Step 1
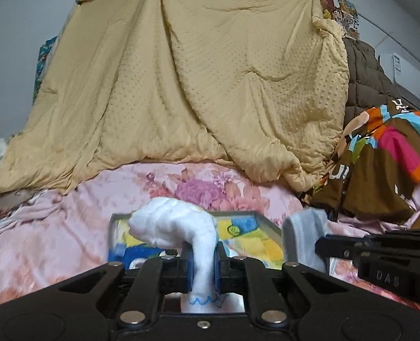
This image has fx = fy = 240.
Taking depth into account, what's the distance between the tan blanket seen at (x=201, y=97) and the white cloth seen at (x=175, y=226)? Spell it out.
thirty inches
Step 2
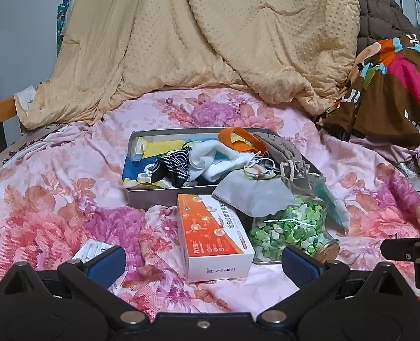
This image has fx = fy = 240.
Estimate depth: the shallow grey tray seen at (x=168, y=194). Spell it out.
fifteen inches
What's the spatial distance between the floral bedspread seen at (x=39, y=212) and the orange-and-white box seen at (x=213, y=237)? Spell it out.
nine inches
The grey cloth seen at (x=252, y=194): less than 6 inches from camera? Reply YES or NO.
NO
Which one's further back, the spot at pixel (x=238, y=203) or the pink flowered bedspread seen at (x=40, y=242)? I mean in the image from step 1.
the spot at pixel (x=238, y=203)
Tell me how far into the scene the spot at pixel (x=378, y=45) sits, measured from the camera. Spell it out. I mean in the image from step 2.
twenty-two inches
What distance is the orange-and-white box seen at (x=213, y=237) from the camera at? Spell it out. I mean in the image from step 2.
eleven inches
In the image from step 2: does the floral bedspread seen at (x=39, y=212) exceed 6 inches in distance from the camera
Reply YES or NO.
YES
